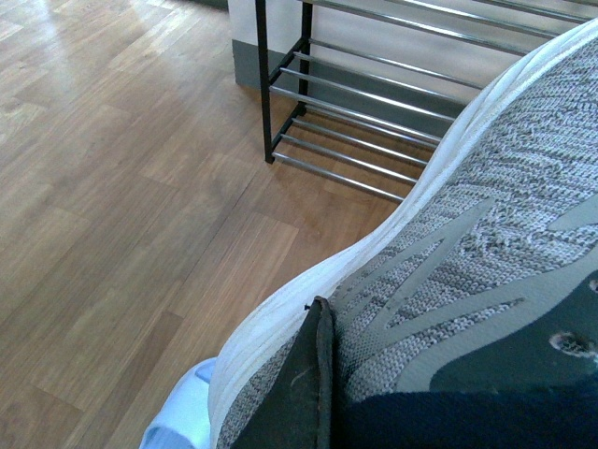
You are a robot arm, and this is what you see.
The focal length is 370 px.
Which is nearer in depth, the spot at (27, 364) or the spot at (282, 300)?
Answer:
the spot at (282, 300)
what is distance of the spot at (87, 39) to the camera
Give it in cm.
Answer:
102.1 centimeters
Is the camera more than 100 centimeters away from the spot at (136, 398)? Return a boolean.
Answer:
false
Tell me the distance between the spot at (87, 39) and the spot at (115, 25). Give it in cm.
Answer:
9.5 centimeters
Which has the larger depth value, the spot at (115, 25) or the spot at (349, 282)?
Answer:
the spot at (115, 25)
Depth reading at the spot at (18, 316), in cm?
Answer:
57.8 centimeters
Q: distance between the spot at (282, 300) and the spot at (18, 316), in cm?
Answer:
62.8 centimeters
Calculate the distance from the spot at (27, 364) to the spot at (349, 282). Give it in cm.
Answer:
62.4 centimeters
